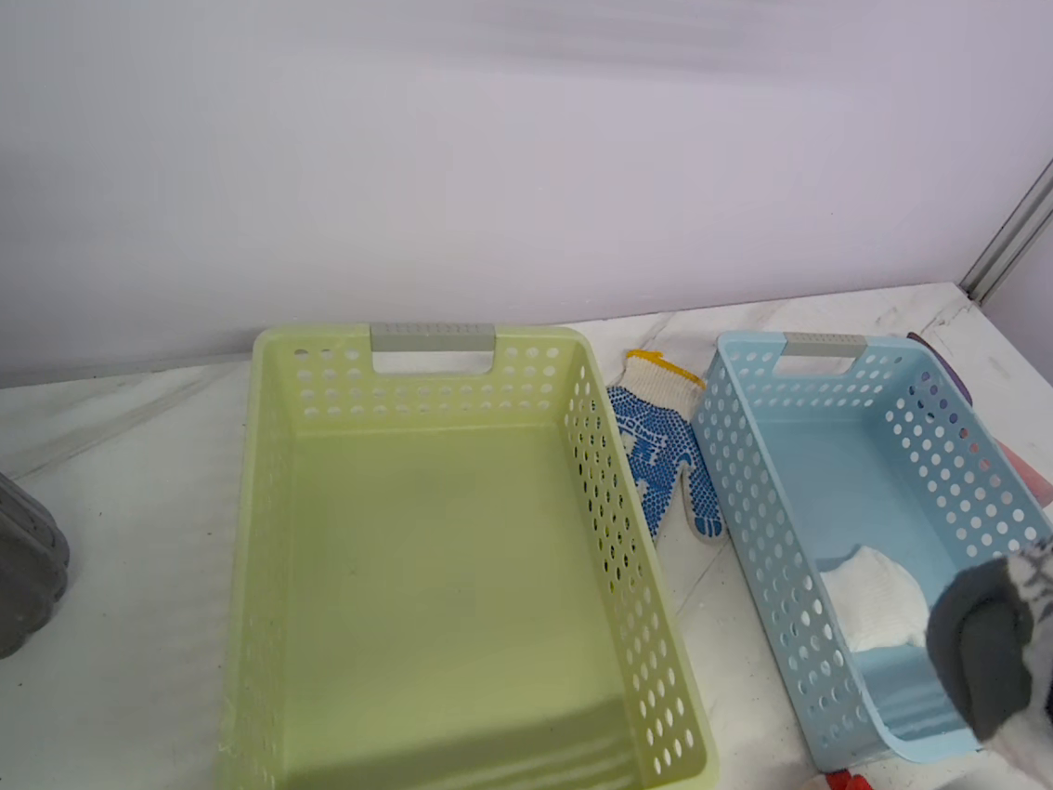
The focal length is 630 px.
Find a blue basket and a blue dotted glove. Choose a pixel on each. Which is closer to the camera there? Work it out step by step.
Blue basket: at (756, 476), depth ≈ 42.8 cm
Blue dotted glove: at (660, 446), depth ≈ 50.5 cm
Depths: 42.8 < 50.5
Closer to the camera: blue basket
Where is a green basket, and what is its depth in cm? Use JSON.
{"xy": [267, 553], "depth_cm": 33.1}
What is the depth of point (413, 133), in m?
0.423
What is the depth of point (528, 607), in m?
0.401
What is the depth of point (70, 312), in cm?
42.2
